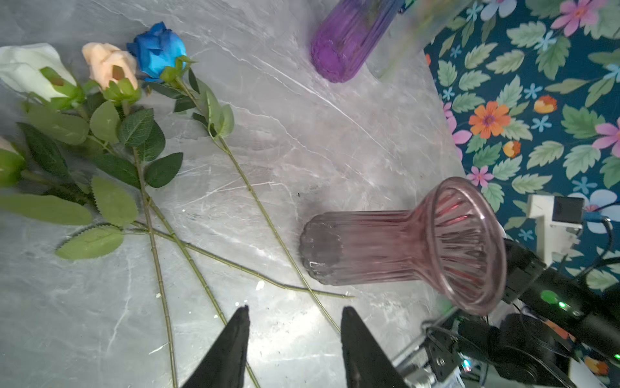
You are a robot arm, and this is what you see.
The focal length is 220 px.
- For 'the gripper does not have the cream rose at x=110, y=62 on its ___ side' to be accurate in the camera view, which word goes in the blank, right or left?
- right
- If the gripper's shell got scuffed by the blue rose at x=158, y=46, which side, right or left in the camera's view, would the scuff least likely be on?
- right
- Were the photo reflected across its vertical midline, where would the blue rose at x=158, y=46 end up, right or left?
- right
